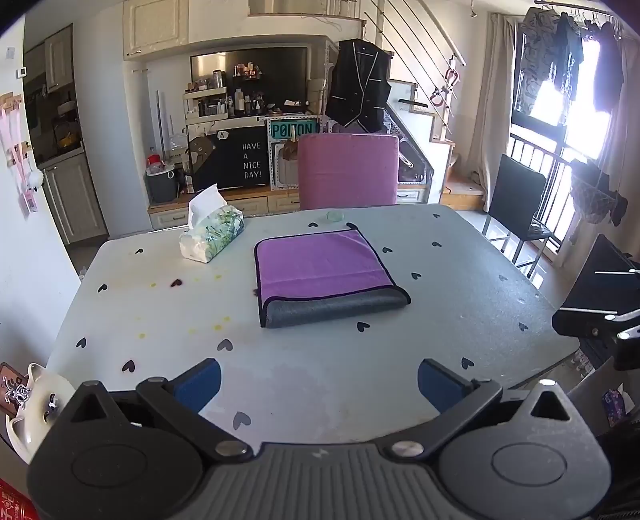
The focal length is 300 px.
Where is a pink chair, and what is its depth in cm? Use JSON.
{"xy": [347, 171], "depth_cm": 201.9}
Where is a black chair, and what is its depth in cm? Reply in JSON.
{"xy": [515, 200], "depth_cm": 157.1}
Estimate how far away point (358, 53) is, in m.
1.581
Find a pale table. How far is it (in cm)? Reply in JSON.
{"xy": [280, 380], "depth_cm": 46.4}
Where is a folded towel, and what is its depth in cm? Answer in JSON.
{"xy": [320, 268], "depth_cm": 68.4}
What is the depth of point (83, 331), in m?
0.504
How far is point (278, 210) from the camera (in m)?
2.354
